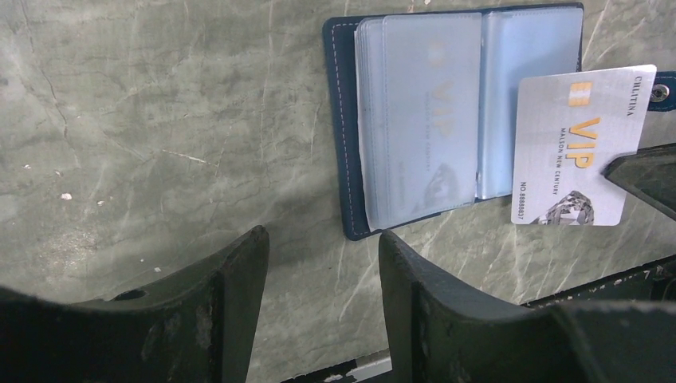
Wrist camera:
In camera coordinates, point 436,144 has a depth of 17.1 cm.
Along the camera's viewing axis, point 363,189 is 16.5 cm out.
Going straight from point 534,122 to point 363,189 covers 9.5 cm.
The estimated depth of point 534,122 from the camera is 17.4 cm.
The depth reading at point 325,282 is 18.2 cm.
